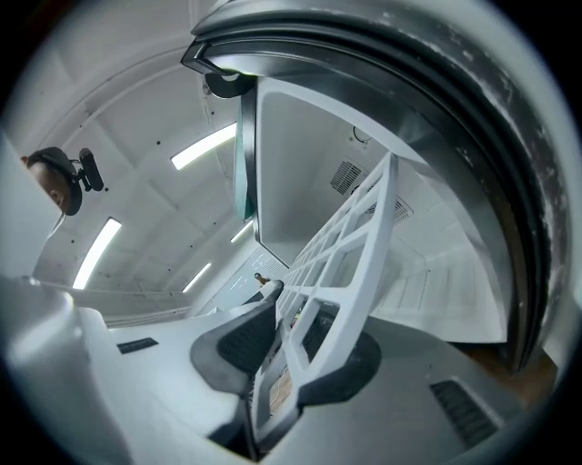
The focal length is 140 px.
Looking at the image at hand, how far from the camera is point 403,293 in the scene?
0.943 feet

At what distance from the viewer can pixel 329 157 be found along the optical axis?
11.04 inches

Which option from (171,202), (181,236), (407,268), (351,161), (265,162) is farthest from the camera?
(181,236)

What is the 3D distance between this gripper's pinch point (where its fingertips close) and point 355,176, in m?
0.29

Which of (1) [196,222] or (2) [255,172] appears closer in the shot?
(2) [255,172]

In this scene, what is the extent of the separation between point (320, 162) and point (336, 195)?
105mm

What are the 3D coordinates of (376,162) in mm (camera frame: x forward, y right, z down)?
(228, 170, -140)

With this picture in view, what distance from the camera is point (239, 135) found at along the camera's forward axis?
0.14 meters

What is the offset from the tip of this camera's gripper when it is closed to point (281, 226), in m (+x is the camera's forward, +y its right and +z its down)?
(0.297, -0.017, -0.072)

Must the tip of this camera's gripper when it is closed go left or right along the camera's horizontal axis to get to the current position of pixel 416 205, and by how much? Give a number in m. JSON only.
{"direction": "right", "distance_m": 0.275}

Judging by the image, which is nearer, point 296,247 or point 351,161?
point 351,161

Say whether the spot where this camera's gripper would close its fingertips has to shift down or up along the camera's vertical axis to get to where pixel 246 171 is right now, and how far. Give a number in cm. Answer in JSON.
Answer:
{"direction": "up", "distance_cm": 13.5}

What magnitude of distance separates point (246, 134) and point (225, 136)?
1906 mm

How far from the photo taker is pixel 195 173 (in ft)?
7.12

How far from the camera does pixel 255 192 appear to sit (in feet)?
0.66

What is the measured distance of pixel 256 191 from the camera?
0.632 ft

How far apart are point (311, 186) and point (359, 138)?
179 mm

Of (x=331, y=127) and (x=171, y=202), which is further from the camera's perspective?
(x=171, y=202)

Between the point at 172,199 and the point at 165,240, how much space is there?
1003 mm

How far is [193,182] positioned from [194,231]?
1320mm

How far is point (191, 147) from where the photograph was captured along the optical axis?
1198mm

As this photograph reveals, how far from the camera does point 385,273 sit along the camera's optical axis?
38.4 centimetres

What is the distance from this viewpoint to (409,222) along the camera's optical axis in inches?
10.34

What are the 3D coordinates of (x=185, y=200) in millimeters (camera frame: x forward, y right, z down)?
(2329, -2079, -654)

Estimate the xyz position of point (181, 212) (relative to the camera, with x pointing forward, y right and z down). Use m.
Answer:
(2.403, -2.224, -0.432)

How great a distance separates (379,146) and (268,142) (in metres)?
0.21

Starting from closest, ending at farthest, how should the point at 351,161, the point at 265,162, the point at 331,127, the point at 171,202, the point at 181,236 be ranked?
the point at 265,162, the point at 331,127, the point at 351,161, the point at 171,202, the point at 181,236
